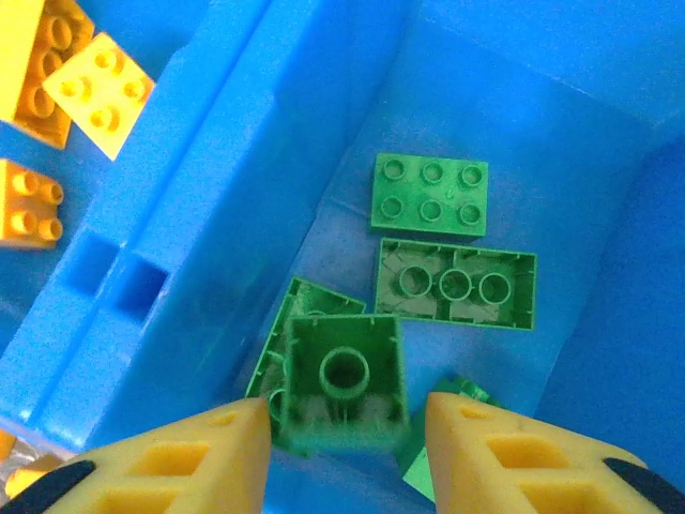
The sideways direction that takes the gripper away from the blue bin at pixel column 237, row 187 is right.
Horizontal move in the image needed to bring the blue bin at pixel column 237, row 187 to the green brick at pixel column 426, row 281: right.
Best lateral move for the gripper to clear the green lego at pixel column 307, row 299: right.
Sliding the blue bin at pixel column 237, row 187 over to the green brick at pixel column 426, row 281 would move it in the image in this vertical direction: down.
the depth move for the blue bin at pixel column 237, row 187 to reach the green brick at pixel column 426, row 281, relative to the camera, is farther
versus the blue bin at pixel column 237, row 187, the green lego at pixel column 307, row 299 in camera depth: farther
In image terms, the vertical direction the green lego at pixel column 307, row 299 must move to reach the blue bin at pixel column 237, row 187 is up.
